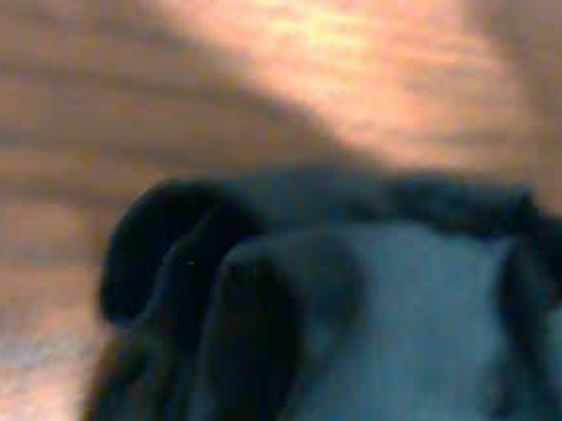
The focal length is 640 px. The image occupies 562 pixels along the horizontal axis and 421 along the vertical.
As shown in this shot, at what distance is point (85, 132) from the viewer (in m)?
0.16

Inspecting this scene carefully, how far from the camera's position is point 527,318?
6.99 inches

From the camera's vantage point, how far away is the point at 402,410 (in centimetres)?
17.3

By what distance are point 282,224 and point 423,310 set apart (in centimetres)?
4.7

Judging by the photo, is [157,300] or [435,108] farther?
[435,108]

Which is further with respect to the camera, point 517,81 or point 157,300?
point 517,81

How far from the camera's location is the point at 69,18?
6.32 inches

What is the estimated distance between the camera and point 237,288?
0.537 ft

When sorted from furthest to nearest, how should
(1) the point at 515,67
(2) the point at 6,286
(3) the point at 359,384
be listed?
(1) the point at 515,67, (3) the point at 359,384, (2) the point at 6,286

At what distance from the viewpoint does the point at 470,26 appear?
0.22 meters

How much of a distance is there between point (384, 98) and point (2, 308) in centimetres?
12.0

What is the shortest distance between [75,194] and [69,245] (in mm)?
12

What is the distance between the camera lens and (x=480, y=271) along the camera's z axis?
0.19 meters

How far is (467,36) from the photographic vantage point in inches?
8.74

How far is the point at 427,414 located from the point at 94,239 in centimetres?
9.8

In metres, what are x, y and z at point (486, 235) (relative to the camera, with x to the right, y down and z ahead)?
(0.066, 0.008, 0.197)

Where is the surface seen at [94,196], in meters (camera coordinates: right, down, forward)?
(-0.041, -0.003, 0.159)

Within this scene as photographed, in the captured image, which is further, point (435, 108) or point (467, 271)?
point (435, 108)

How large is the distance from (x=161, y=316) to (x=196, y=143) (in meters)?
0.04

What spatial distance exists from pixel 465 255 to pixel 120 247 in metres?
0.10

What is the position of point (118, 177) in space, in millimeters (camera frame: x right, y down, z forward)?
(-37, -8, 162)

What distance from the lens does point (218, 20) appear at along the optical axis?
0.18 m

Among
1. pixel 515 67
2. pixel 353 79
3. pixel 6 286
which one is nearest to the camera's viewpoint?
pixel 6 286
